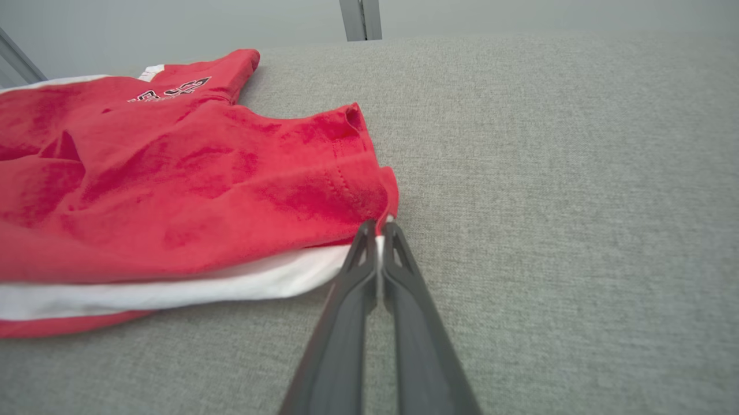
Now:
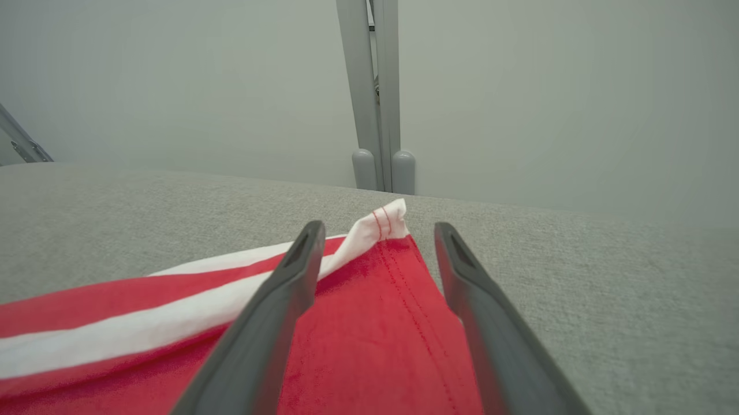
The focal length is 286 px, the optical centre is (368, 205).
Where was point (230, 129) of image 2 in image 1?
[239, 40]
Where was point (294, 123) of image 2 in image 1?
[294, 26]
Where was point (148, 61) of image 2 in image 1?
out of view
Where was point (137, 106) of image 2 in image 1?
[155, 28]
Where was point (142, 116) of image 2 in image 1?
[160, 38]
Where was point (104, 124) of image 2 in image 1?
[125, 52]
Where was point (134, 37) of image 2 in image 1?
out of view
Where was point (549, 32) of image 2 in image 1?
out of view
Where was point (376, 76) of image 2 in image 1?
out of view
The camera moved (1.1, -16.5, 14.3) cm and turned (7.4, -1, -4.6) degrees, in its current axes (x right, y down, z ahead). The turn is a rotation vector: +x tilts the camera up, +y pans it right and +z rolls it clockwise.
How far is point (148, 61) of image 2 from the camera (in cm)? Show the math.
Match in image 1: out of view, so can't triangulate
Depth ≈ 48.2 cm
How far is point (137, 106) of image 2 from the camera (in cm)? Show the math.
Match in image 1: (155, 28)
Lens distortion: too large to triangulate
Depth ≈ 55.4 cm
